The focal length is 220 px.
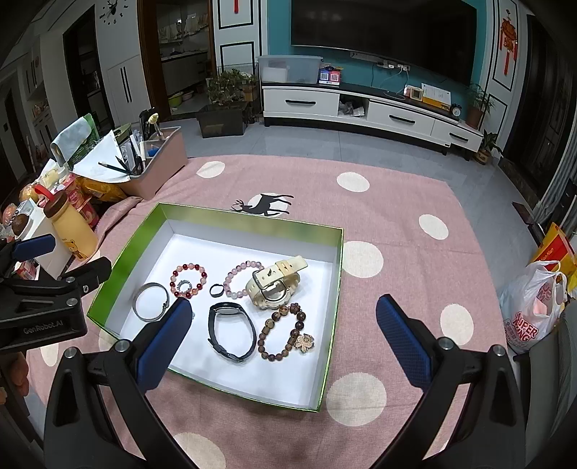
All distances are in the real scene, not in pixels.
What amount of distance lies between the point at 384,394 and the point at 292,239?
0.234m

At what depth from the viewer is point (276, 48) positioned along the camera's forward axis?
141.7cm

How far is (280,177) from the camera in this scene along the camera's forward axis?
1.516ft

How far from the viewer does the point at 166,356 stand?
7.5 centimetres

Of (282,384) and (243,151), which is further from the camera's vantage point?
(243,151)

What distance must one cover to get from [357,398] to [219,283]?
0.234 m

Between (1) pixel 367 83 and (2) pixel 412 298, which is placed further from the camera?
(1) pixel 367 83

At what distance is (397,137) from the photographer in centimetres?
159.5

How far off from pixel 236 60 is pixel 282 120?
75.6 centimetres

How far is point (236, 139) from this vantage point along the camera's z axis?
158.5 cm

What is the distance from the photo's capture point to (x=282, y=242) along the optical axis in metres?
0.303

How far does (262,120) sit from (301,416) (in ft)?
6.571

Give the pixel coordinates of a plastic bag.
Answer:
(533, 310)

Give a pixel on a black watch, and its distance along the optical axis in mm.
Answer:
[230,333], 247 mm

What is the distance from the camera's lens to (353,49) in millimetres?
1275

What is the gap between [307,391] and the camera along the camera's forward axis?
19.9 centimetres

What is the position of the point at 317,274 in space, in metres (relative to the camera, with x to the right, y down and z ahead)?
(0.044, 0.055, 0.303)

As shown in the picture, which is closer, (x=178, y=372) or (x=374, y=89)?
(x=178, y=372)

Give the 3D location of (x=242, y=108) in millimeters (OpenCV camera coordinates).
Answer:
(-327, -967, 1481)
